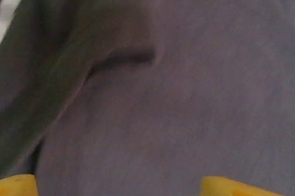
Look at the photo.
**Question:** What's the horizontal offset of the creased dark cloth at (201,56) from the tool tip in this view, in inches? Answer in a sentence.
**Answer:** Compared with the fingertips, the creased dark cloth at (201,56) sits off to the side by 2.1 in to the right.

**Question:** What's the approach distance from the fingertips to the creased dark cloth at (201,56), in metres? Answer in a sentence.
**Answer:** The fingertips would come level with the creased dark cloth at (201,56) after a forward move of 0.123 m.

